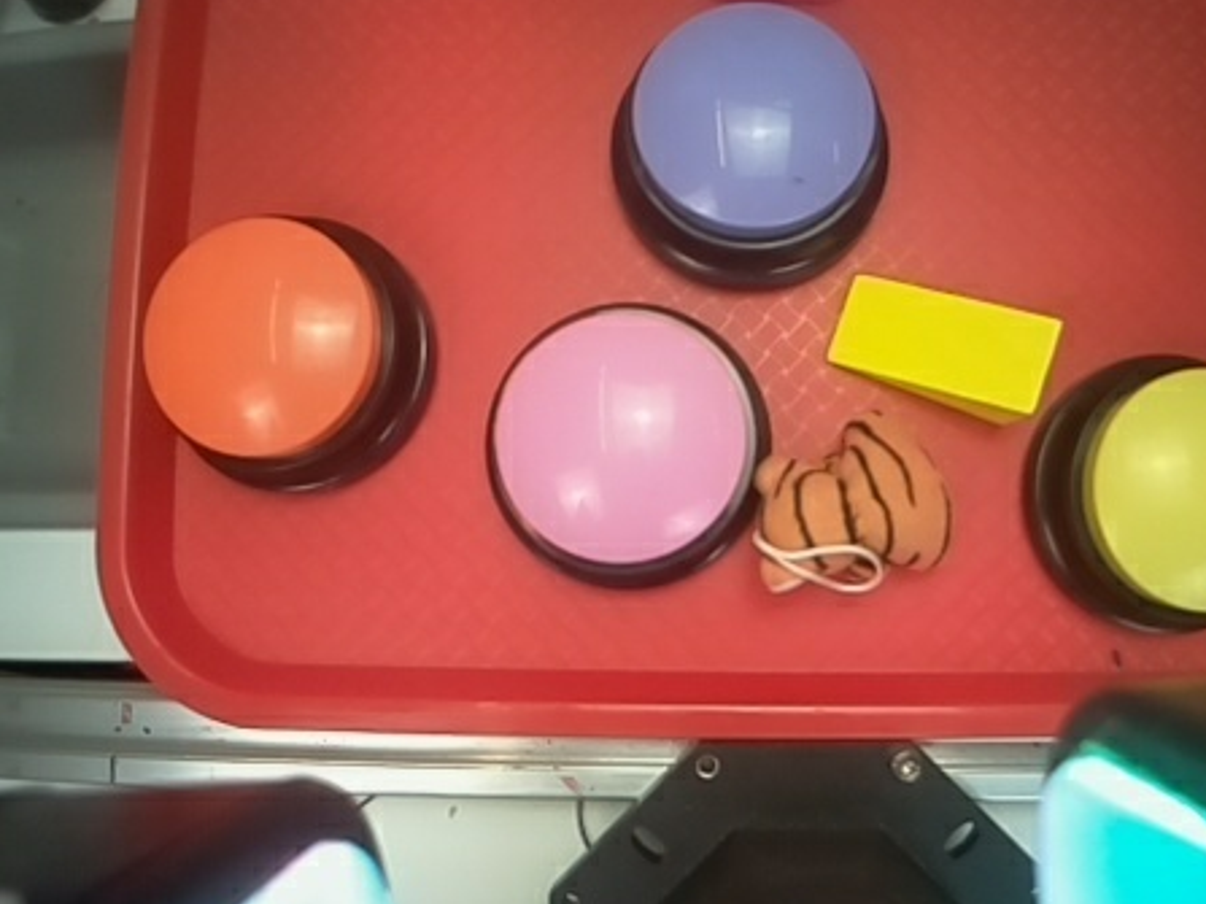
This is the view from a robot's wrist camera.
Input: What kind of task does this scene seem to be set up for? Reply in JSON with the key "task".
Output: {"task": "pressing buttons or handling objects on a tray"}
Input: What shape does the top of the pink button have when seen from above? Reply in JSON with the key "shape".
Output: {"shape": "round"}
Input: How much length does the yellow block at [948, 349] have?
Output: 6.7 cm
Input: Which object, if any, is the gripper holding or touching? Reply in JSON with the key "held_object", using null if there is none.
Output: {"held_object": null}
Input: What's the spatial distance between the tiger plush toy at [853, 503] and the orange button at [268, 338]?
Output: 18.5 cm
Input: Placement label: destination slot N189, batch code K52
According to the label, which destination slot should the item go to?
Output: The item should go to slot N189.
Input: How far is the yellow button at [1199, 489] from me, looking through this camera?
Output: 25.9 cm
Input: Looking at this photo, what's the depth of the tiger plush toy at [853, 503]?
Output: 25.9 cm
